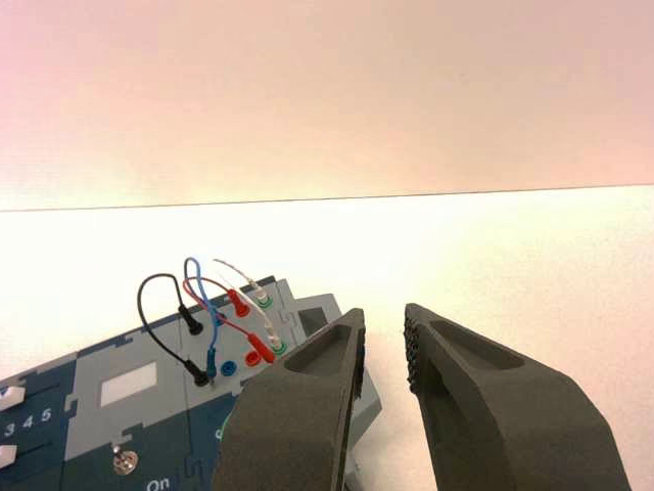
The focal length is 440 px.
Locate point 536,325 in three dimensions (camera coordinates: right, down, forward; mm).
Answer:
(216, 83, 431)

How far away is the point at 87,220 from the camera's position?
2.432ft

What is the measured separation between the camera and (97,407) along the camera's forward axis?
376 mm

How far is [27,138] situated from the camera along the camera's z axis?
0.669 metres

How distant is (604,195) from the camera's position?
538mm

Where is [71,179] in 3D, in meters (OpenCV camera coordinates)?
(-0.405, -0.105, 0.717)

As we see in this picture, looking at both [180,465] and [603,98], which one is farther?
[603,98]

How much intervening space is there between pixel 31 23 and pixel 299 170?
1.180 ft

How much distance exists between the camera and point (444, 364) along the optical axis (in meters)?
0.099

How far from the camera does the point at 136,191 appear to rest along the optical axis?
71.0 cm

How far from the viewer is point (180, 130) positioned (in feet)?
1.997

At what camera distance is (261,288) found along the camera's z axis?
0.420 m

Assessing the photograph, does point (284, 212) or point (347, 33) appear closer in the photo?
point (347, 33)

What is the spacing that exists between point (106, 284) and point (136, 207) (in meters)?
0.168

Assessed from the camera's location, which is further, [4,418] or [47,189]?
[47,189]

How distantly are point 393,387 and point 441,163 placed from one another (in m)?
0.303

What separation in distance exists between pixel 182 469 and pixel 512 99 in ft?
1.618

